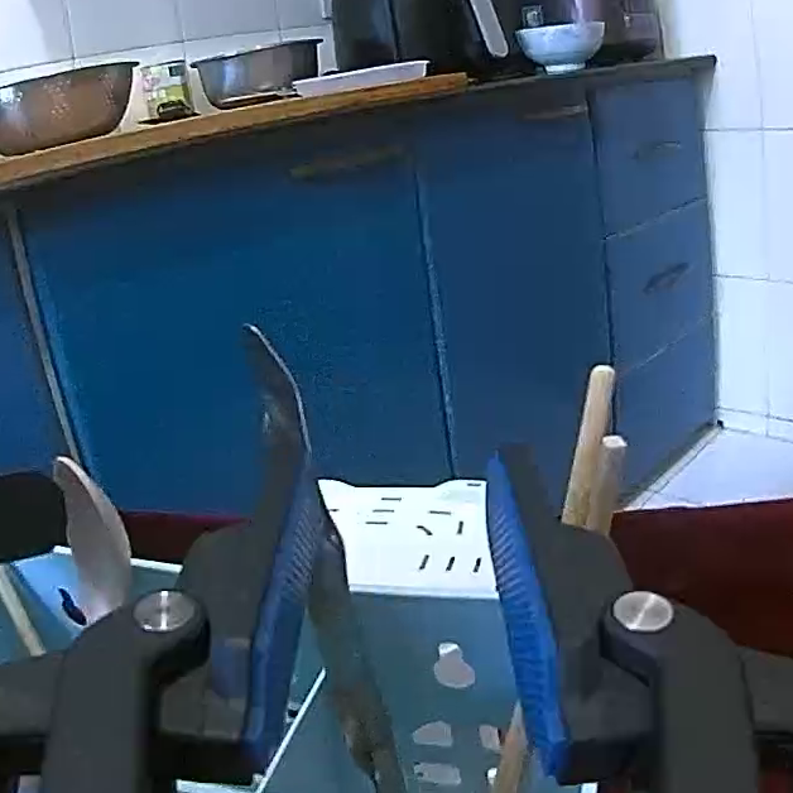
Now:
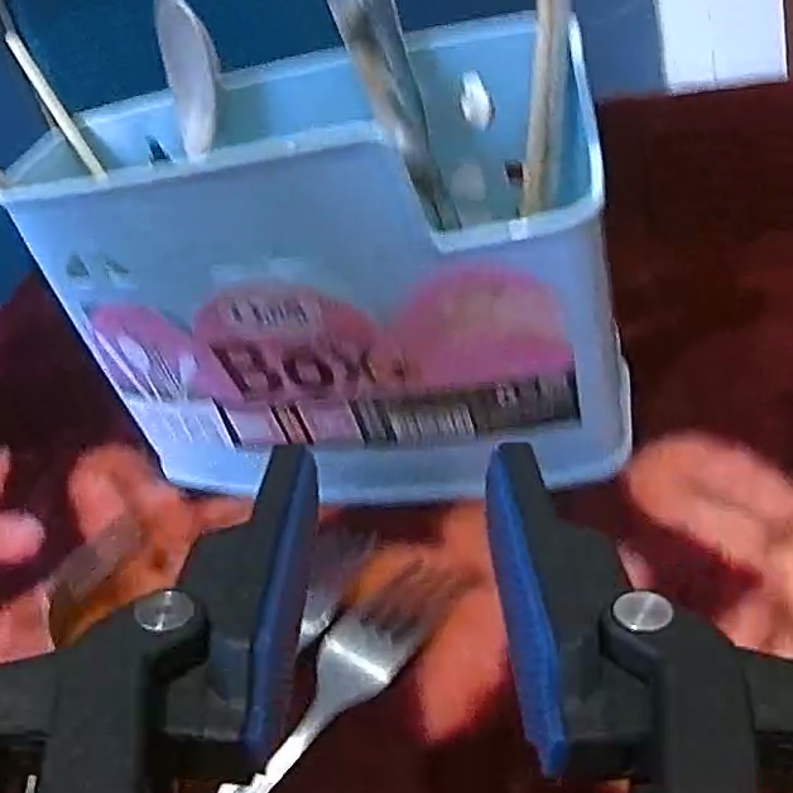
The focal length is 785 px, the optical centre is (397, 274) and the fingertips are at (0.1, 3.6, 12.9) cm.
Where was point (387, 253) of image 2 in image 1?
out of view
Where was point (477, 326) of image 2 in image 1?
out of view
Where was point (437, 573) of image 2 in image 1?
out of view
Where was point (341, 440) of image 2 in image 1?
out of view
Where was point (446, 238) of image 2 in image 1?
out of view
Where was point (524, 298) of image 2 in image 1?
out of view
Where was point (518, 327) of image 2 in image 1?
out of view
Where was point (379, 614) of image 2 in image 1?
out of view
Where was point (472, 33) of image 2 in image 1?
[458, 595]
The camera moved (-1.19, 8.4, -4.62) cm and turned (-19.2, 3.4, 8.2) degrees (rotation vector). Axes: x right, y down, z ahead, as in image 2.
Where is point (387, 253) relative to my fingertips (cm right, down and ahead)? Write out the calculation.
Same point in image 1: out of view, so can't triangulate
Depth by eye ≈ 20.7 cm
Right of the camera = (x - centre x) · depth / focal length = (387 - 397) · 20.7 / 785 = -0.3 cm
Down from the camera = (y - centre y) · depth / focal length = (253 - 274) · 20.7 / 785 = -0.6 cm
From the fingertips = (right, down, depth) - fingertips = (-0.3, -0.6, 20.7) - (0.1, 3.6, 12.9) = (-0.4, -4.2, 7.8) cm
Between the fingers? no
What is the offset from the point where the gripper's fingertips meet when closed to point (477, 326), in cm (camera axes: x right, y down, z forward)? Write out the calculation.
Same point in image 1: out of view, so can't triangulate
Depth by eye ≈ 21.7 cm
Right of the camera = (x - centre x) · depth / focal length = (477 - 397) · 21.7 / 785 = 2.2 cm
Down from the camera = (y - centre y) · depth / focal length = (326 - 274) · 21.7 / 785 = 1.4 cm
From the fingertips = (right, down, depth) - fingertips = (2.2, 1.4, 21.7) - (0.1, 3.6, 12.9) = (2.1, -2.2, 8.8) cm
Between the fingers? no
